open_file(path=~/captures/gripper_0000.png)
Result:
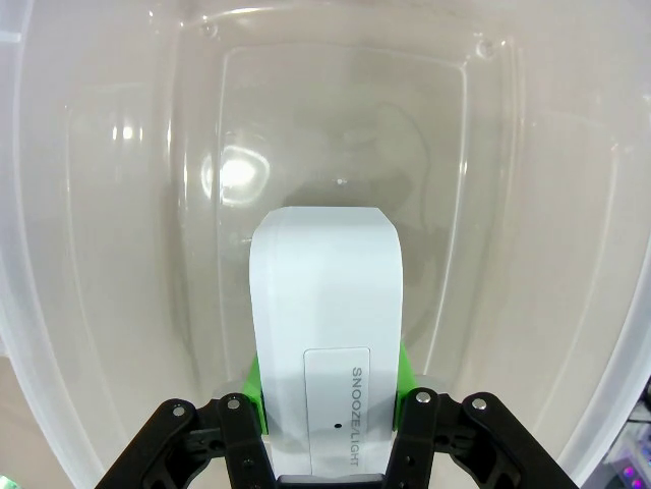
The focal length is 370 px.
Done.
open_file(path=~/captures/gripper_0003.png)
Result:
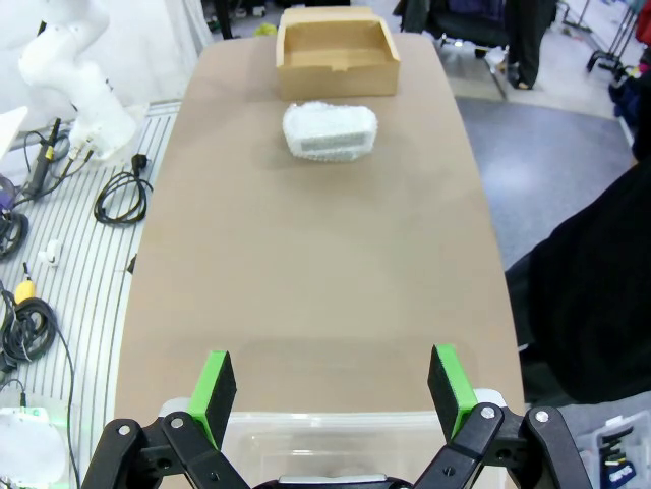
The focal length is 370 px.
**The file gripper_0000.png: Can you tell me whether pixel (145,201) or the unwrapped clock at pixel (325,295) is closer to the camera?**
The unwrapped clock at pixel (325,295).

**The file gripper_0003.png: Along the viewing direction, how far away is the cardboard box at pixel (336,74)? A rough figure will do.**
67 centimeters.

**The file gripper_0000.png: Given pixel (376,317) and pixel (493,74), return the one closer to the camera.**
Pixel (376,317).

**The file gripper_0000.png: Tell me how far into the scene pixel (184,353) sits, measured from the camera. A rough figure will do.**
20 centimeters.

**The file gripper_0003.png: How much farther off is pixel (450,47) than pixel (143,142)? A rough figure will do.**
142 centimeters.

